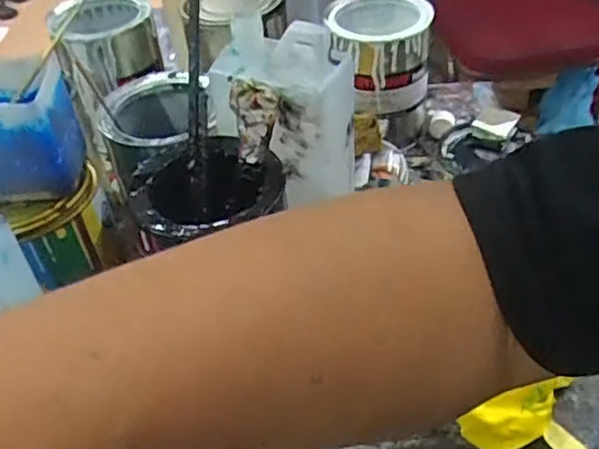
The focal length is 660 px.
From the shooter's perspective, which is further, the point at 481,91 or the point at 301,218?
the point at 481,91

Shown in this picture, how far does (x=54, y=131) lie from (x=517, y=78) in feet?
5.267

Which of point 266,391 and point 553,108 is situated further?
point 553,108

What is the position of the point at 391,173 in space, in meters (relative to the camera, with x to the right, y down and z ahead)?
(0.085, -0.047, 0.610)

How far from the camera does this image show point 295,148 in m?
0.478

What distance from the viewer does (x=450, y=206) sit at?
0.796ft

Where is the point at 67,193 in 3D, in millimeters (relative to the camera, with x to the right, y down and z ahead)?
(-158, -21, 442)

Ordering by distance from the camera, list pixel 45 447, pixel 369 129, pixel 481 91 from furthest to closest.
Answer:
pixel 481 91, pixel 369 129, pixel 45 447

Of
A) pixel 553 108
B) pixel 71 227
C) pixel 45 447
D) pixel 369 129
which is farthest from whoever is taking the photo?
pixel 553 108

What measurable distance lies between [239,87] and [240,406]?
0.297 metres

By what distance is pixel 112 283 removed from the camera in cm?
17.2

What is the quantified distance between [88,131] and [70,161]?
16.6 centimetres

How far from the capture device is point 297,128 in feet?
1.518

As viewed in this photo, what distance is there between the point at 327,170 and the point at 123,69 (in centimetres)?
30.4

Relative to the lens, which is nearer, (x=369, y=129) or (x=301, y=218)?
(x=301, y=218)

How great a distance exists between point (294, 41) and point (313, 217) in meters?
0.258

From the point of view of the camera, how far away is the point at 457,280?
9.01 inches

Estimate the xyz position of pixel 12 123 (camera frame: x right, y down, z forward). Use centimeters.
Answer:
(-17.6, -6.2, 39.8)

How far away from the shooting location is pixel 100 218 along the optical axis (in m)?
0.472

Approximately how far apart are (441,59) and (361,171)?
1455 mm

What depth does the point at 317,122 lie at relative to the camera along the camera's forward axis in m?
0.451

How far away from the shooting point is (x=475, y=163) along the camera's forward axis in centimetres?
64.1

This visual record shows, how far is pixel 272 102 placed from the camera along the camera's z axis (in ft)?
1.466
